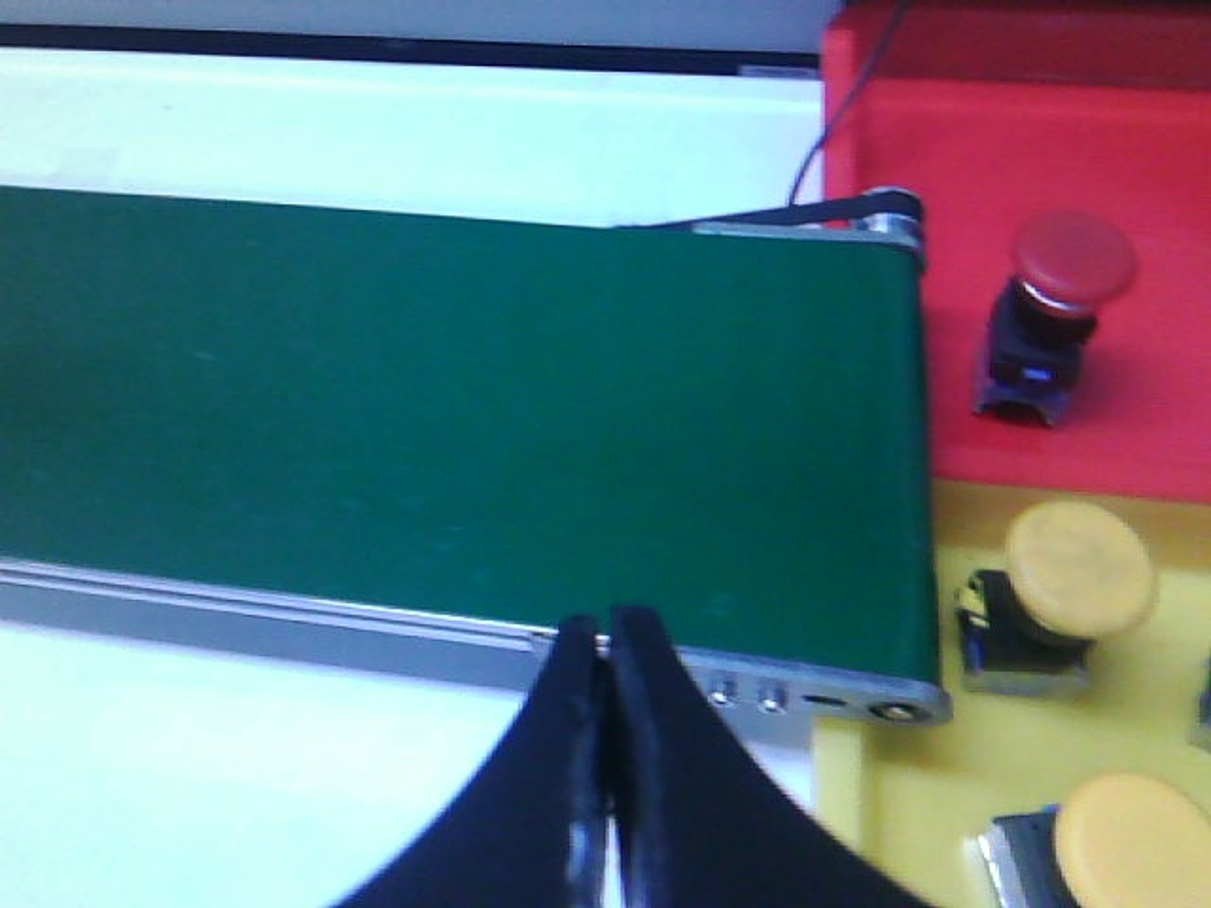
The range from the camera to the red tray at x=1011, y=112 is 0.440 m.
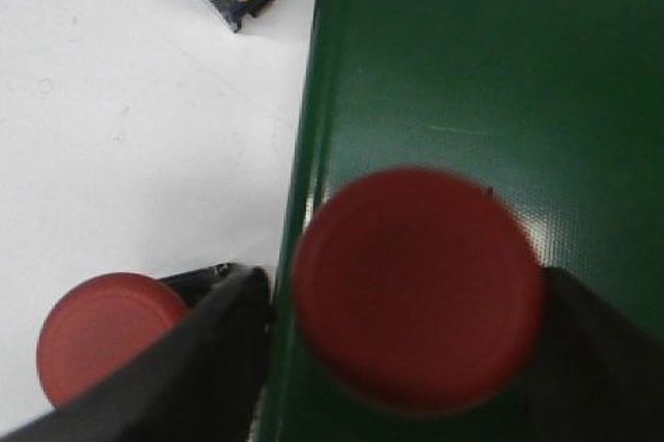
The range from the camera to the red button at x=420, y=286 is 0.110 m.
